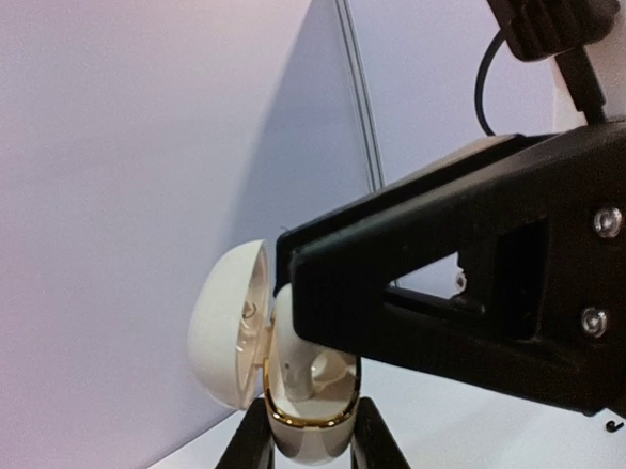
Looking through the camera, point (128, 436) is about 0.466 metres away.
Point (134, 321) has a depth from the camera of 0.486 metres.
In the depth comparison of point (232, 100) and point (322, 381), the closer one is point (322, 381).
From the lens, point (107, 412) is about 0.445 metres away.
Straight-line distance, point (219, 176) to point (107, 412): 0.425 metres.
Looking through the camera, point (219, 176) is about 0.593 metres away.
From where the picture was taken, point (187, 457) is about 0.502 metres away.
